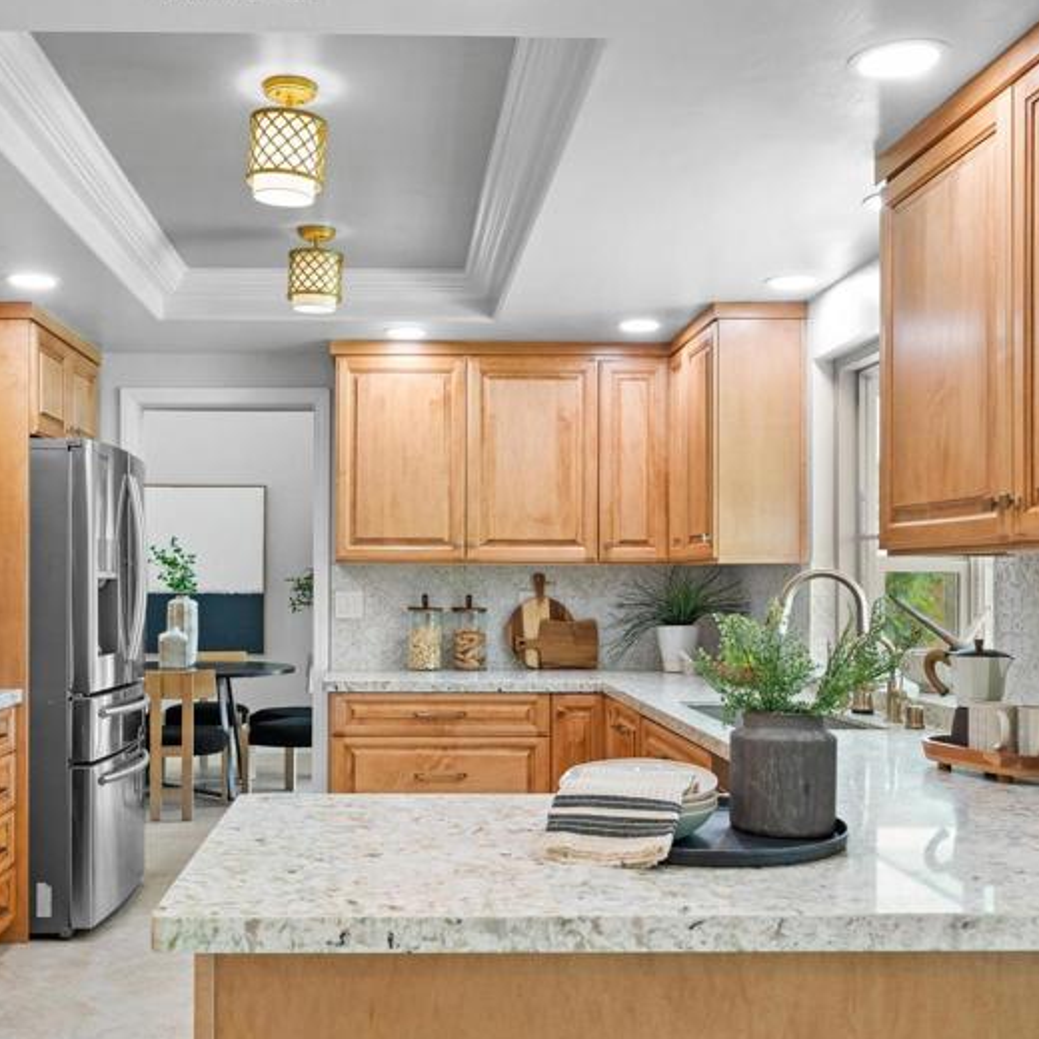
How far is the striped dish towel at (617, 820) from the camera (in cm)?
177.2
